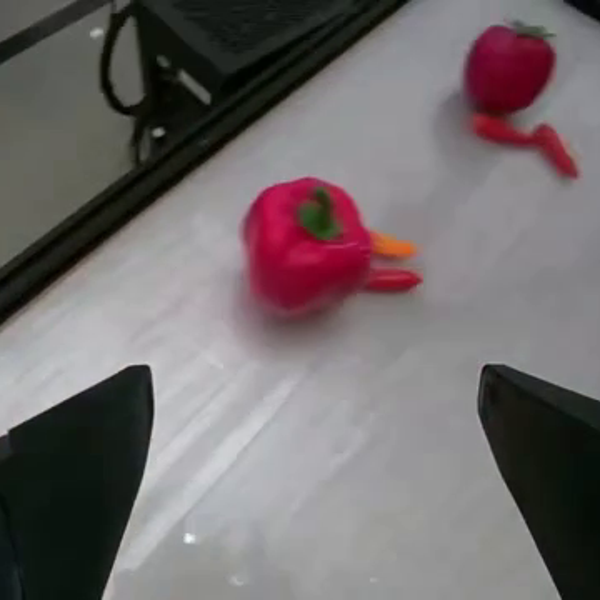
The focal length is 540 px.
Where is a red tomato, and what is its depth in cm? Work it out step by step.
Position in the image: (514, 57)
Edge pixels: (465, 68), (552, 68)
Apparent size = 552 - 465 = 87 px
Real size: about 6.3 cm
Distance from the camera = focal length * real size / apparent size = 540 * 6.3 / 87 = 39.1 cm
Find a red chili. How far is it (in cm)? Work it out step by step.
Position in the image: (547, 139)
Edge pixels: (539, 127), (576, 177)
Apparent size = sqrt((576 - 539)^2 + (177 - 127)^2) = 62 px
Real size: about 5.1 cm
Distance from the camera = focal length * real size / apparent size = 540 * 5.1 / 62 = 44.4 cm
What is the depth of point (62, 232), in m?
0.34
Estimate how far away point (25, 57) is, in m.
1.52
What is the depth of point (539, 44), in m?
0.41
